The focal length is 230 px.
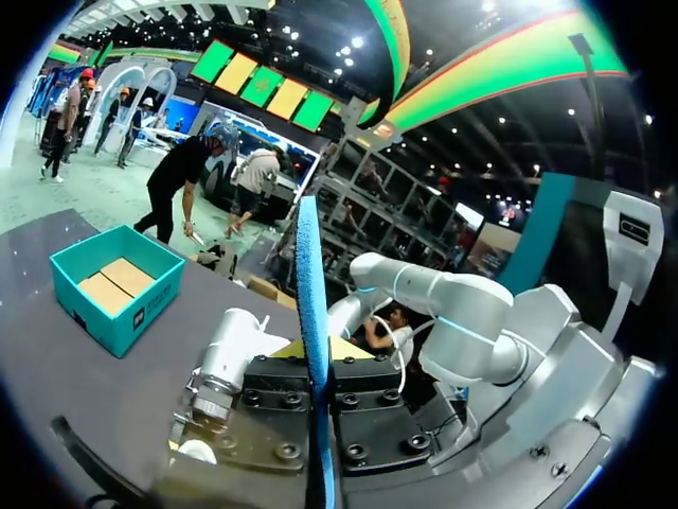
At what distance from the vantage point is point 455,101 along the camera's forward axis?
3388mm

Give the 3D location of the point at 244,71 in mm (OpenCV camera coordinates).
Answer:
(-2489, -5188, 4444)

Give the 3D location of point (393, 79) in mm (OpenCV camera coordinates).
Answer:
(1317, -3717, 3569)

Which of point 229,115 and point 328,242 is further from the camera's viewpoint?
point 229,115

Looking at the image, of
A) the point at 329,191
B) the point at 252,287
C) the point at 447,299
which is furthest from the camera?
the point at 329,191

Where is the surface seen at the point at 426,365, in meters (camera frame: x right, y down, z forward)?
(0.156, 0.183, 0.313)

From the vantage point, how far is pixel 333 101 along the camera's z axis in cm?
537.5

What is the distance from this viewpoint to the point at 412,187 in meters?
2.180

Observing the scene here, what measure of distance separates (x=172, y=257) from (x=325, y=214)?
5.724 feet

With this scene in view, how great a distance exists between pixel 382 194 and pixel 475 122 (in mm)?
4348

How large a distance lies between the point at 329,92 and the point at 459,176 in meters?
4.546

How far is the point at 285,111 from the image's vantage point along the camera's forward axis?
5347 mm

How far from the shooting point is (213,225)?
329.3 centimetres

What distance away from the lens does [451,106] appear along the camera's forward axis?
3.592 metres

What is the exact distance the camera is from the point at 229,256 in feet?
5.142

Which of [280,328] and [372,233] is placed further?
[372,233]

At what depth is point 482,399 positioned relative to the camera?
376mm

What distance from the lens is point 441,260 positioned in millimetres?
2516

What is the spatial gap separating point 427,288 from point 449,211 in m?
2.304

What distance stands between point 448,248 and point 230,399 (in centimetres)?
266.3

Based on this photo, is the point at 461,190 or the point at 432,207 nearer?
the point at 432,207

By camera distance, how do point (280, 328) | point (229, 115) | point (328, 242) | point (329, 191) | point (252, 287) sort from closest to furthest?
point (280, 328), point (252, 287), point (329, 191), point (328, 242), point (229, 115)

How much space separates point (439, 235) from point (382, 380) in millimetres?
2614
